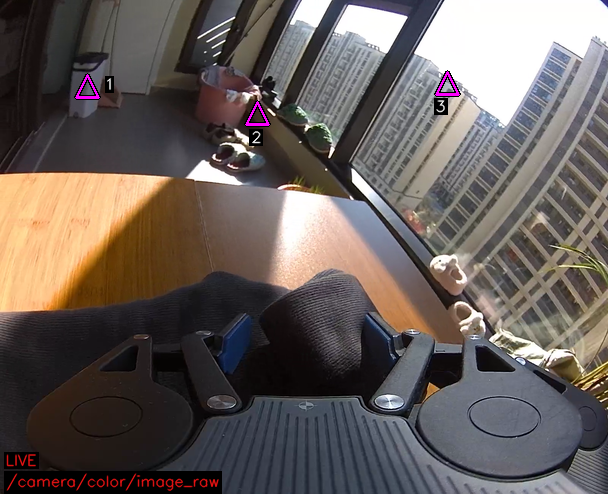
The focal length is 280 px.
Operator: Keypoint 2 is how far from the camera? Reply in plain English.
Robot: Estimated at 1.826 m.
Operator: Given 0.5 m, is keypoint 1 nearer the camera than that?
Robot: no
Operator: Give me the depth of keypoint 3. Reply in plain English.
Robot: The depth is 0.938 m.
